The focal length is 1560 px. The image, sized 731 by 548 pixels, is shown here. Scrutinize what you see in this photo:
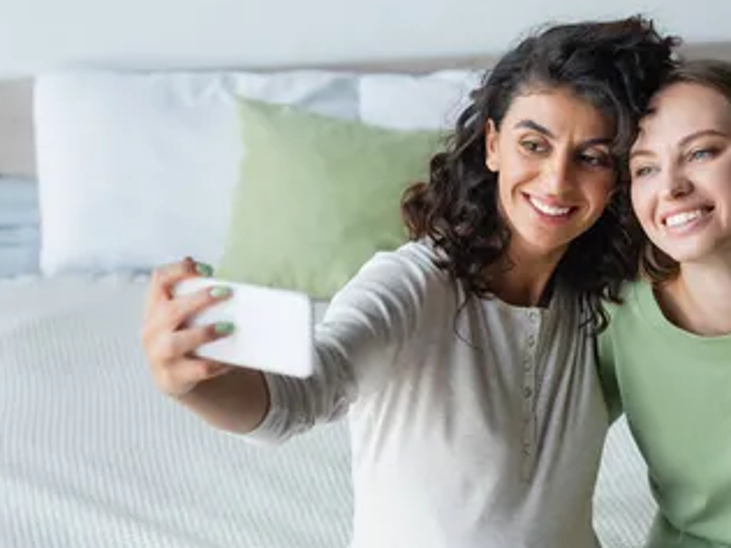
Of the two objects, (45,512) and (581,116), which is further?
(45,512)

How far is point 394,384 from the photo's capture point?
1.37 m

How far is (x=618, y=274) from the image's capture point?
1472mm

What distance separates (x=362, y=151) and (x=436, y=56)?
1.38 ft

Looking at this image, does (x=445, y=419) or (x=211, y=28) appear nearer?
(x=445, y=419)

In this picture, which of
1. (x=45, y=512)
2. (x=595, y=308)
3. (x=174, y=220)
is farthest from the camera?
(x=174, y=220)

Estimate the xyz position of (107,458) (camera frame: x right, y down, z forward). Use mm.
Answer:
(-331, 238, 2029)

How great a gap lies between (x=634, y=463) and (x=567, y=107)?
762 mm

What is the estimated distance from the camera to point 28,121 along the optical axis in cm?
279

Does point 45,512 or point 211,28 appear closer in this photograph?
point 45,512

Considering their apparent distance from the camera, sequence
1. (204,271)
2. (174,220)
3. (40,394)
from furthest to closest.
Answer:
(174,220) > (40,394) > (204,271)

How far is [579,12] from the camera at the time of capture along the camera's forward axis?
2872 millimetres

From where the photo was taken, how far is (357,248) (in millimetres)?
2427

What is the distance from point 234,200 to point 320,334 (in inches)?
52.1

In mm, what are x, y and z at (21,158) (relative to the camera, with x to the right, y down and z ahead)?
(-605, -203, 2824)

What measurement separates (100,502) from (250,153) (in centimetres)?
82

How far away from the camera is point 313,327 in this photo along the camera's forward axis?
1132 millimetres

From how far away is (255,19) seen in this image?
2.82 metres

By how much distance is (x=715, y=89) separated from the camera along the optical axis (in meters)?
1.37

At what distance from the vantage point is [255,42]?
9.28 ft

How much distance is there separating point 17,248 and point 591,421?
1582mm

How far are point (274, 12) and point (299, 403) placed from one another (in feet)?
5.57

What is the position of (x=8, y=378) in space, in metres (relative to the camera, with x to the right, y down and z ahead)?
(-0.51, 0.15, 2.26)
